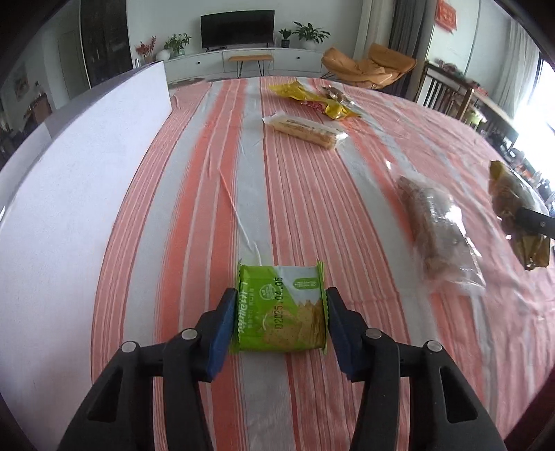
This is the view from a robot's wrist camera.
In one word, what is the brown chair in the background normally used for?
Sitting
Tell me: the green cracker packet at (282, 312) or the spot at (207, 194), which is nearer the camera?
The green cracker packet.
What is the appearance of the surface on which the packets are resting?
The packets are resting on a tabletop with reddish-brown and grey stripes.
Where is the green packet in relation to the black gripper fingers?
Between the two gripper fingers
